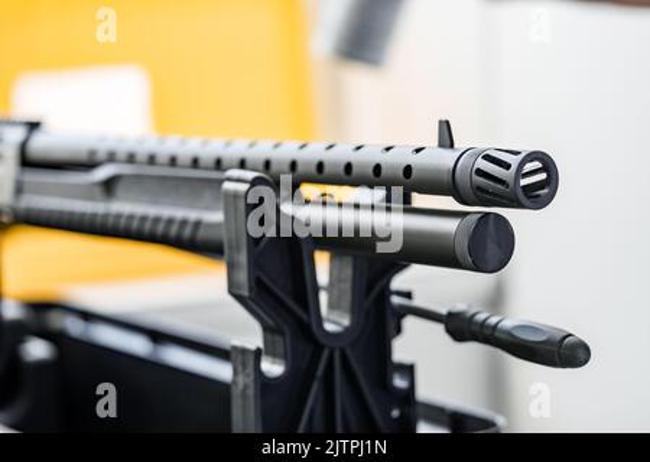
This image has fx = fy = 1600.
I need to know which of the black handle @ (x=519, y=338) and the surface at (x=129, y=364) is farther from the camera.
surface at (x=129, y=364)
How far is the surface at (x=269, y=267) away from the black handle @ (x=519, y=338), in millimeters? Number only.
183
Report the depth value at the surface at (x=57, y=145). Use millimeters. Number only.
1442
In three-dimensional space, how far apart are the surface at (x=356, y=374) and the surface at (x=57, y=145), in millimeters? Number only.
446
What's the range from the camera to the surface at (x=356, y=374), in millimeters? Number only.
1130
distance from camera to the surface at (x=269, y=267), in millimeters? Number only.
1097
